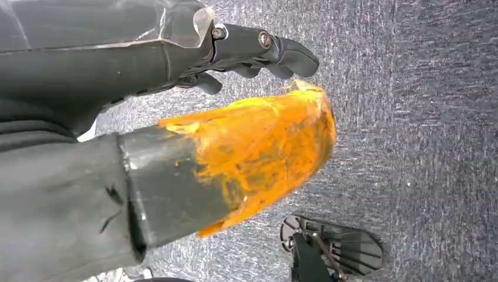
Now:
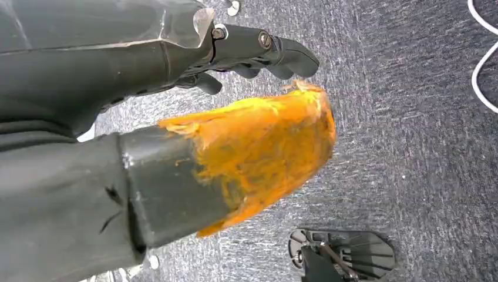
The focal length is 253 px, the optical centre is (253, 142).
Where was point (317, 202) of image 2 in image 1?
[316, 193]
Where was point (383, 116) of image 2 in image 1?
[401, 119]
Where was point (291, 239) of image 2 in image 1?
[284, 224]
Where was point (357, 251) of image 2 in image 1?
[347, 246]
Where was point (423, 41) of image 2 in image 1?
[462, 46]
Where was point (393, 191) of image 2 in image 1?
[394, 196]
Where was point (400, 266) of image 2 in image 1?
[386, 267]
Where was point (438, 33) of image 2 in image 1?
[482, 39]
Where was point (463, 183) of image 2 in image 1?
[468, 201]
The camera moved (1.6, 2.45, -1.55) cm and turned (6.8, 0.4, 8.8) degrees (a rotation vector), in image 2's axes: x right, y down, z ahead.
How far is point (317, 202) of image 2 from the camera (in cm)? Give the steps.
In image 1: (316, 193)
Lens distortion: small
With the camera's turn undone = (316, 193) rotated by (-6.8, -0.4, -8.8) degrees = (326, 214)
Shift in y = 214 - 202 = 12 px
Pixels from centre = 214 - 142 = 72 px
Depth = (focal length × move down - pixels from centre × move ahead) / shift = (253 × 2.45 - 72 × (-1.55)) / 12 = (619.85 - (-111.6)) / 12 = 731.45 / 12 = 61.0 cm
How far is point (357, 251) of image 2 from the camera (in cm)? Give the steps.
In image 1: (347, 246)
Lens distortion: small
With the camera's turn undone = (347, 246) rotated by (-6.8, -0.4, -8.8) degrees = (368, 266)
Shift in y = 266 - 251 = 15 px
Pixels from centre = 266 - 142 = 124 px
Depth = (focal length × move down - pixels from centre × move ahead) / shift = (253 × 2.45 - 124 × (-1.55)) / 15 = (619.85 - (-192.2)) / 15 = 812.05 / 15 = 54.1 cm
